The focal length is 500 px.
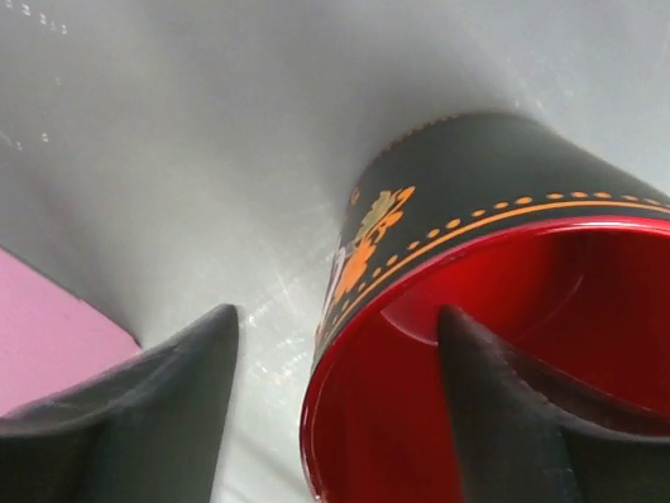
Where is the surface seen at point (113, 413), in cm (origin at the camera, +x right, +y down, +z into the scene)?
(-3.1, 2.3, 7.1)

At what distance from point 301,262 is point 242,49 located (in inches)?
3.37

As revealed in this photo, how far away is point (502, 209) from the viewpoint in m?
0.092

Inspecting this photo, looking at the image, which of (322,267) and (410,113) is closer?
(410,113)

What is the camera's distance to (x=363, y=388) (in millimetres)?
161

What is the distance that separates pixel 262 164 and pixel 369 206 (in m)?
0.067

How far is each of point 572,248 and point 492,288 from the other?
3.5 cm

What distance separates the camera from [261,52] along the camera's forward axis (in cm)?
17.7

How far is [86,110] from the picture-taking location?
0.624 ft

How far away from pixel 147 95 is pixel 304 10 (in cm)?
6.6

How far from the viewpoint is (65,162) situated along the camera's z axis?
200 millimetres

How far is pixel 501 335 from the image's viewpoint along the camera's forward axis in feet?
0.690

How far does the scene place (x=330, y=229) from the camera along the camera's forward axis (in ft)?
0.666

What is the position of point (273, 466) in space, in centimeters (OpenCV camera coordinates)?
(-3.2, 11.3, 26.0)

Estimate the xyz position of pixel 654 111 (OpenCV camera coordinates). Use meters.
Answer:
(0.117, -0.051, 0.176)

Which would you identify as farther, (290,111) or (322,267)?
(322,267)

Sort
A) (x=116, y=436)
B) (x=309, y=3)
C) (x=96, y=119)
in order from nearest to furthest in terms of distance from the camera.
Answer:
1. (x=116, y=436)
2. (x=309, y=3)
3. (x=96, y=119)

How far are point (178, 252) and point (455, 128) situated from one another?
0.124 meters

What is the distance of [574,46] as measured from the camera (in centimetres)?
16.9

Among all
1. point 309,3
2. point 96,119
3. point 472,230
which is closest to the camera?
point 472,230

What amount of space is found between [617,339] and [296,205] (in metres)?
0.127

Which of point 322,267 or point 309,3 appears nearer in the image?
point 309,3

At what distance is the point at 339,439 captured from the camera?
0.418 feet
